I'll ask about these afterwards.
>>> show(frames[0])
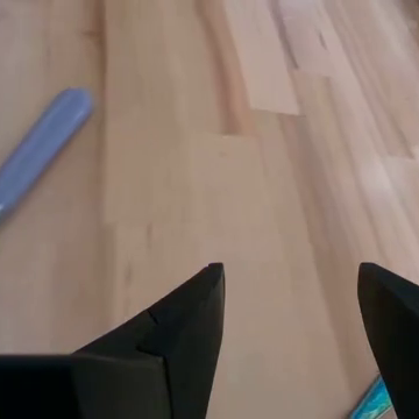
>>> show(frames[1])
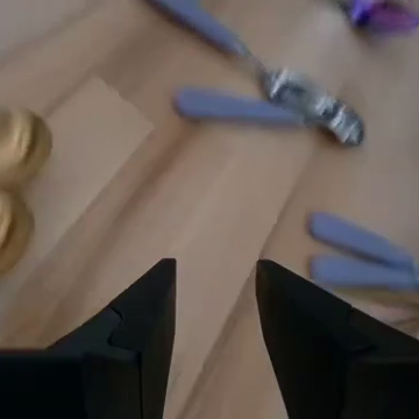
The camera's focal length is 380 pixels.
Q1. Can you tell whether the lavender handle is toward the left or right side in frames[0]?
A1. left

